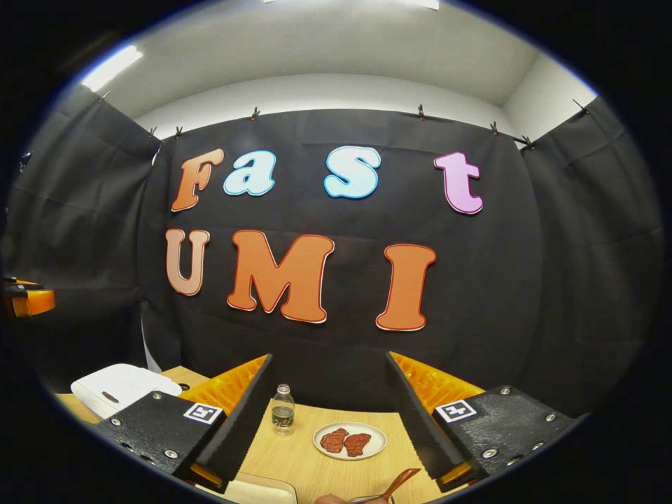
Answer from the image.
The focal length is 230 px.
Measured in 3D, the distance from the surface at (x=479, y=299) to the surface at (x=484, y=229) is 0.29 m.
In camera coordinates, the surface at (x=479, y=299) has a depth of 0.67 m.
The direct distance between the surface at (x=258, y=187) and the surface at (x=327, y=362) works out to 0.78 m.
